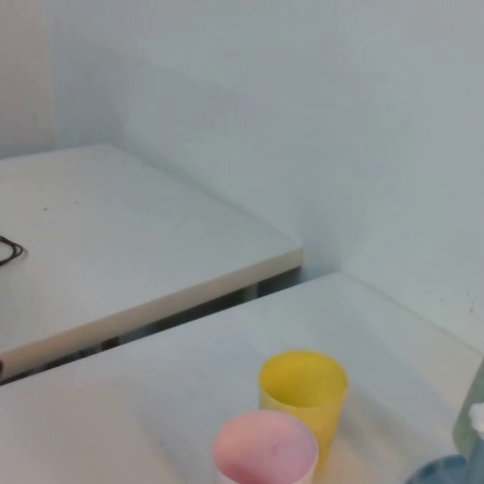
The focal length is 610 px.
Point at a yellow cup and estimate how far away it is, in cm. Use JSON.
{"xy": [303, 383], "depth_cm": 55.3}
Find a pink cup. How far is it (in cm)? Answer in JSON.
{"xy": [264, 446], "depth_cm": 47.8}
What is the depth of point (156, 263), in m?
0.87
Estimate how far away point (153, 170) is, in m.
1.20
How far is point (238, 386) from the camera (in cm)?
63.8
